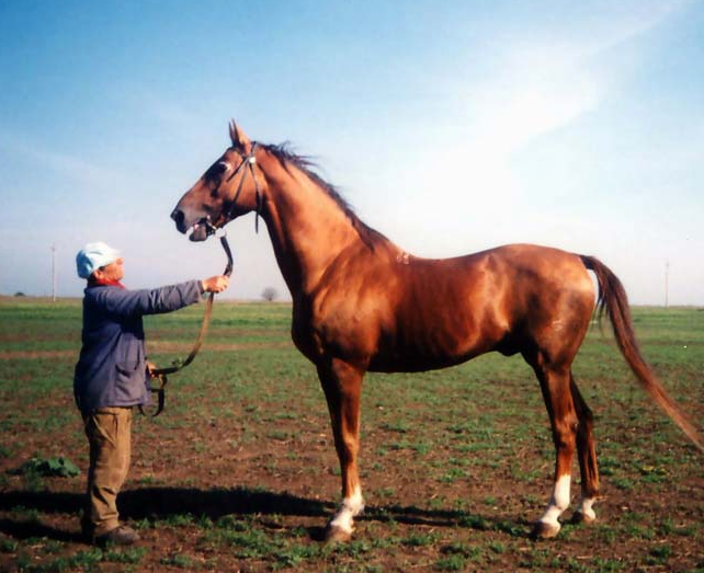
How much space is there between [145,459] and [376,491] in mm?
3455

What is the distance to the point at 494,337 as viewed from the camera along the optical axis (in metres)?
4.92

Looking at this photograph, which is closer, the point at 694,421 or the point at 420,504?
the point at 420,504

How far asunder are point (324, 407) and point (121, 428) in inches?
292

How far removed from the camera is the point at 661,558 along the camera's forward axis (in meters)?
4.38

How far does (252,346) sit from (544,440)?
67.2 ft

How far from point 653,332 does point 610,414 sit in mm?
33708

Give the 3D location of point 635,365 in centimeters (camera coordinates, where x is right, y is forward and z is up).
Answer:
(256, 500, -71)

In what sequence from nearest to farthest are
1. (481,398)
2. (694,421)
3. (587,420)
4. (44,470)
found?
(587,420) → (44,470) → (694,421) → (481,398)

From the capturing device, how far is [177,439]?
357 inches

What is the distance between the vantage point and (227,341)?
101ft

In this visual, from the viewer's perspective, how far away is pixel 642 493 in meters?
6.09

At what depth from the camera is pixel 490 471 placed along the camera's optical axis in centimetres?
709

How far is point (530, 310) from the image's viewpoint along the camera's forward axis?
15.9 feet

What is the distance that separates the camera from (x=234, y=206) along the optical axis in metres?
5.04

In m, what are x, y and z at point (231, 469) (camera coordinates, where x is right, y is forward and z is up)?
(-1.54, 7.37, -2.36)

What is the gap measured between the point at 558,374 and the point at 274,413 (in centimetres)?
738

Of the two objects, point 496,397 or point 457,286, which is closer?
point 457,286

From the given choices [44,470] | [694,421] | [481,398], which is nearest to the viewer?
[44,470]

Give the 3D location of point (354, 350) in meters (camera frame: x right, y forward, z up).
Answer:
(0.03, 4.82, -0.54)

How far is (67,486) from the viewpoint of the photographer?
662 cm

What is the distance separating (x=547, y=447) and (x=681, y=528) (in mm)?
3257

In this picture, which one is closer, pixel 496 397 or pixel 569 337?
pixel 569 337
